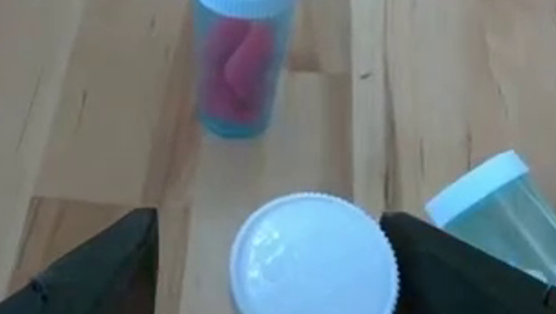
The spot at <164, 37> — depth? About 18.4 centimetres.
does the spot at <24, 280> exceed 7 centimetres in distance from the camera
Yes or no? Yes.
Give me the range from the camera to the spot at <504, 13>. About 20.2 centimetres.
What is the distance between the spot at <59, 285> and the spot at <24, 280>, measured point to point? About 8.4 centimetres.
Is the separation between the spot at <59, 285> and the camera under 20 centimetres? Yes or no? Yes.
